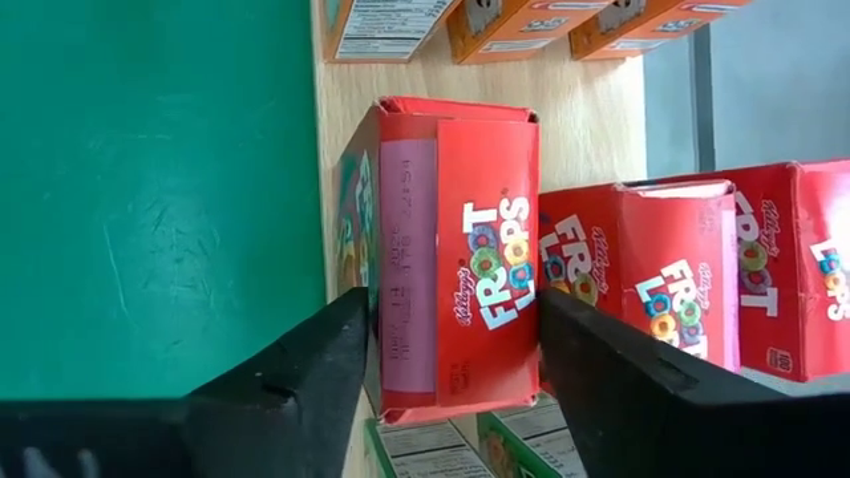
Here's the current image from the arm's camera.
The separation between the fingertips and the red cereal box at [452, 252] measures 2.2 cm.
